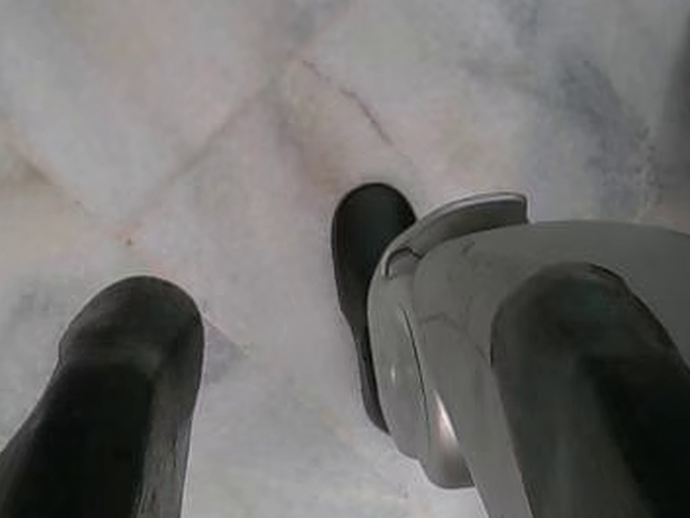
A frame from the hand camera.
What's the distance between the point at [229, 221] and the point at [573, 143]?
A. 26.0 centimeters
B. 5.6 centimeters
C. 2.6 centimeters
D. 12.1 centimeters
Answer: A
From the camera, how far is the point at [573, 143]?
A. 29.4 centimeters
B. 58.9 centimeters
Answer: B
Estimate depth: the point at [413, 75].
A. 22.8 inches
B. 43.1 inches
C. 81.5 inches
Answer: A
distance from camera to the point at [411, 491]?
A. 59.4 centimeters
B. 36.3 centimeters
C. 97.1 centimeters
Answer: A
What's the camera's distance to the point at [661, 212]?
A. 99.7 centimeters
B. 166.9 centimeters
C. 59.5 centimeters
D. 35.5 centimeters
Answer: C
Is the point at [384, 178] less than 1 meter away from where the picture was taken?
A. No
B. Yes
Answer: B
